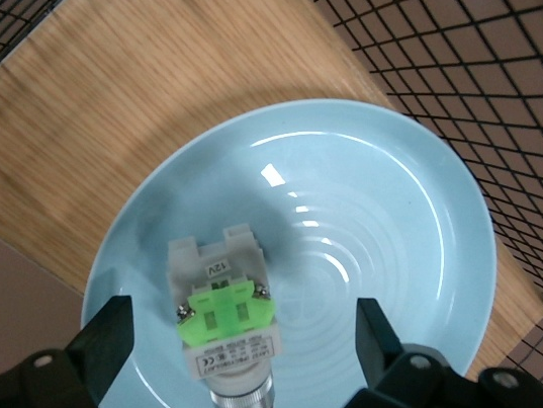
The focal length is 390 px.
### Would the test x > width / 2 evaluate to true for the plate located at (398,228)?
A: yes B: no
A

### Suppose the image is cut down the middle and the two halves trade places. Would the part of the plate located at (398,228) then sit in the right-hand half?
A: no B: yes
A

